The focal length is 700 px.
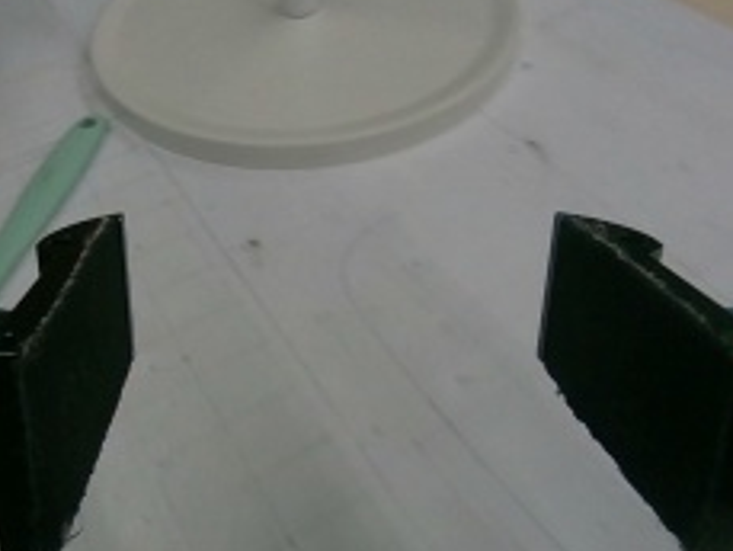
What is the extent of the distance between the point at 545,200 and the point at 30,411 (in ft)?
0.720

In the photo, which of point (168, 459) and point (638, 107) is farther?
point (638, 107)

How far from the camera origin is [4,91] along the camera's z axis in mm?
319

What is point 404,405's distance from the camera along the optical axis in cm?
20.7

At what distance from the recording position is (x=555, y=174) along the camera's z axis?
269 millimetres

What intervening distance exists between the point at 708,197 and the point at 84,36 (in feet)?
0.982

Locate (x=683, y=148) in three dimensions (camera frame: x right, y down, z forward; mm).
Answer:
(116, -47, 274)

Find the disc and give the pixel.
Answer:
(420,94)

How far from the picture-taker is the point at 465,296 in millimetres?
233

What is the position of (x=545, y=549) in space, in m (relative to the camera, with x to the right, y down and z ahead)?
(0.043, 0.067, 0.182)

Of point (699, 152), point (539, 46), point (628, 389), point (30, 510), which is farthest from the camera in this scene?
point (539, 46)

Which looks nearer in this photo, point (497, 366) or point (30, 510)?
point (30, 510)

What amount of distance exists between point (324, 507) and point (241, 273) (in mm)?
88

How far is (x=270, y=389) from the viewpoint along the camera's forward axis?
21.1cm

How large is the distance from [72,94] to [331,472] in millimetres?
229

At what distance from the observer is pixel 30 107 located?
310mm

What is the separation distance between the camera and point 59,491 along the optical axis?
73mm

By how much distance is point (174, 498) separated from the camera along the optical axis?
18.9cm
